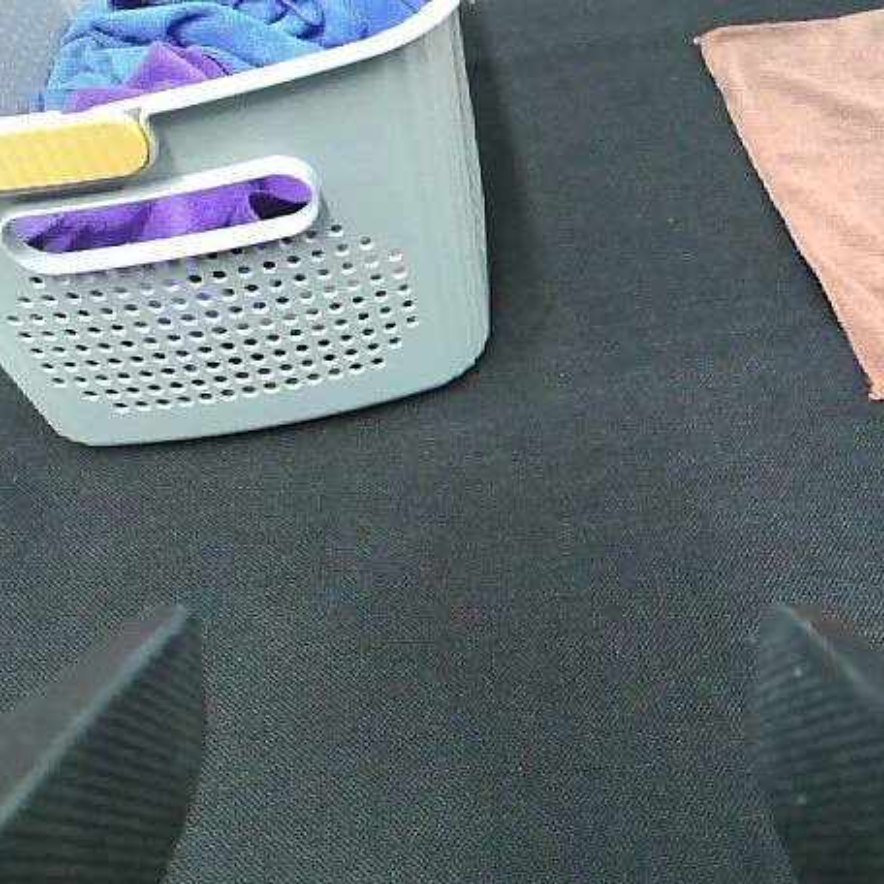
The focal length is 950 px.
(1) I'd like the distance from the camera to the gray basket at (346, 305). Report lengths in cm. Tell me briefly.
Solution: Depth: 41.3 centimetres.
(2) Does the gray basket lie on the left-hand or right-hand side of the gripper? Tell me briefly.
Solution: Left, judging by the image.
